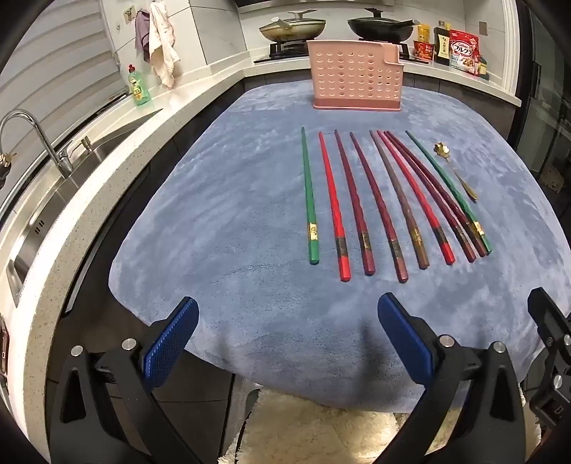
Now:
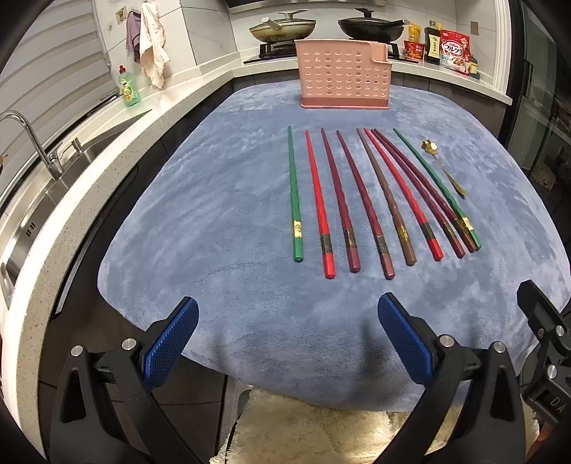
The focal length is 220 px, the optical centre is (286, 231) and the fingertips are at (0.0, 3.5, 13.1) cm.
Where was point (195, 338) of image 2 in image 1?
[210, 338]
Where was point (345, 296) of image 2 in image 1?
[360, 298]
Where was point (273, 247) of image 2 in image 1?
[288, 249]
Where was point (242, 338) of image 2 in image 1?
[258, 339]
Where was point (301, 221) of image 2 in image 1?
[317, 223]
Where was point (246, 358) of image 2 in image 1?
[261, 359]
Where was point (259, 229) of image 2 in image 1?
[275, 230]
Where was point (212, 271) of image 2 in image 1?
[227, 272]
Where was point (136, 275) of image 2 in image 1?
[150, 274]
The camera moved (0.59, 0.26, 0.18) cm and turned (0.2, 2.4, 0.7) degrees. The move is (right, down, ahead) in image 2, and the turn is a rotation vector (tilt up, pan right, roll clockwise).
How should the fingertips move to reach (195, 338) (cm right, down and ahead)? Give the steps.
Same point in image 1: (210, 338)
Lens distortion: too large to triangulate
Depth by eye: about 14.8 cm
Right of the camera: about -7.1 cm
Down from the camera: about 8.4 cm
Offset = (right, down, depth) - fingertips = (-7.1, 8.4, 14.8) - (0.0, 3.5, 13.1) = (-7.1, 4.9, 1.7) cm
Between the fingers? no
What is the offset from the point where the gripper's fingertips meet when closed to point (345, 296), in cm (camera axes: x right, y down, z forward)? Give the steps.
Same point in image 1: (360, 298)
Lens distortion: small
Corrected for the turn = (360, 298) rotated by (-0.2, -2.4, -0.7) degrees = (351, 297)
Disparity in x = 351 - 345 = 6 px, too small to triangulate
Depth by eye: about 15.6 cm
Right of the camera: about 4.4 cm
Down from the camera: about 4.8 cm
Offset = (right, down, depth) - fingertips = (4.4, 4.8, 15.6) - (0.0, 3.5, 13.1) = (4.4, 1.3, 2.5) cm
Between the fingers? no
